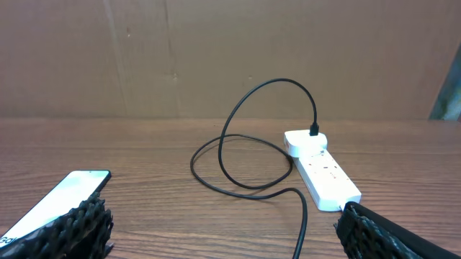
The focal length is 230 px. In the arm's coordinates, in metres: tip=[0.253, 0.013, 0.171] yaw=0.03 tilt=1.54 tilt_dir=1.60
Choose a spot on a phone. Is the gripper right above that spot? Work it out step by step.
Phone: pixel (82, 183)
Where the gripper would land: below the image
Offset right in the image ~ -0.248 m
Offset up in the image ~ 0.234 m
Image right, in the arm's axes = (cos(yaw), sin(yaw)) = (cos(0.03), sin(0.03)) = (1.000, 0.030)
Image up, in the arm's axes = (-sin(yaw), cos(yaw)) = (-0.030, 1.000)
Move = offset right * image right + offset up * image up = -0.248 * (1.000, 0.030) + 0.234 * (-0.030, 1.000) = (-0.255, 0.227) m
Goal = tip + move = (0.253, 0.013) + (-0.255, 0.227) = (-0.002, 0.240) m
Length of the move = sqrt((-0.255)**2 + 0.227**2) = 0.341 m
Lined up (within 0.02 m)? 0.341 >= 0.02, so no
